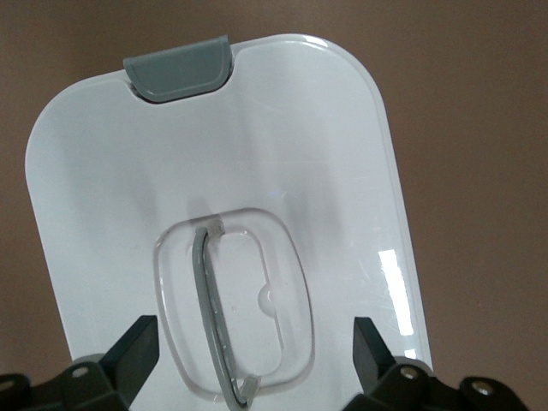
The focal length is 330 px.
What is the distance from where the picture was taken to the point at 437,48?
0.345m

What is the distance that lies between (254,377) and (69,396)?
146 mm

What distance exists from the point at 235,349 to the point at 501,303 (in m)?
0.312

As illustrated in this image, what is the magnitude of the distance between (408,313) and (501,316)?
0.233 m

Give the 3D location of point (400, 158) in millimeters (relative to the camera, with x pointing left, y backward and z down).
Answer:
(-132, -354, -54)

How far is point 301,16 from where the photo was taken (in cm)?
34.5

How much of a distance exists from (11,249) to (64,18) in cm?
25.9

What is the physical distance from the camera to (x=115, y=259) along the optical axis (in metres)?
0.215

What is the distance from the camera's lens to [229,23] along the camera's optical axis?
347 mm

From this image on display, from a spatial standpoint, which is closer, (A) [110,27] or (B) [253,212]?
(B) [253,212]

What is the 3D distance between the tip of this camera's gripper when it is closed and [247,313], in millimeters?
53

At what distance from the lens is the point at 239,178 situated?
0.207 metres

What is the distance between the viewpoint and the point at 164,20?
1.142 ft

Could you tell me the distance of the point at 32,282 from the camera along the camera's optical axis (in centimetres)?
37.0

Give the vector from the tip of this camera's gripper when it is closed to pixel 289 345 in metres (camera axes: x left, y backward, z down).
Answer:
(-0.019, -0.052, 0.027)

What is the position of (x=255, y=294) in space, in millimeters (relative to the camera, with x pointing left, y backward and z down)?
(14, -214, 55)

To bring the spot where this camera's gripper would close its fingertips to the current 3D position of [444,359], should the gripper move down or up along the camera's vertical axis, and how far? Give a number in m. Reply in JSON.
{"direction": "down", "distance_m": 0.106}

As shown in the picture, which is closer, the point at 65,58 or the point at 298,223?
the point at 298,223

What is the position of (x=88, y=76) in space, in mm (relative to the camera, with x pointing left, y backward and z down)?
(202, -353, -142)

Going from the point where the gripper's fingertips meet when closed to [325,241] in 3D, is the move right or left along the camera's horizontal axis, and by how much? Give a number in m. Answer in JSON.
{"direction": "right", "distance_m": 0.041}

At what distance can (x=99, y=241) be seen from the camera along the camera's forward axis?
0.214 meters

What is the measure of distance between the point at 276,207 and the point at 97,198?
0.115 m

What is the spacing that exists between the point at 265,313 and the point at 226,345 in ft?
0.110

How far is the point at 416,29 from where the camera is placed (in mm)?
344

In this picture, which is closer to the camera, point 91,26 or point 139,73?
point 139,73
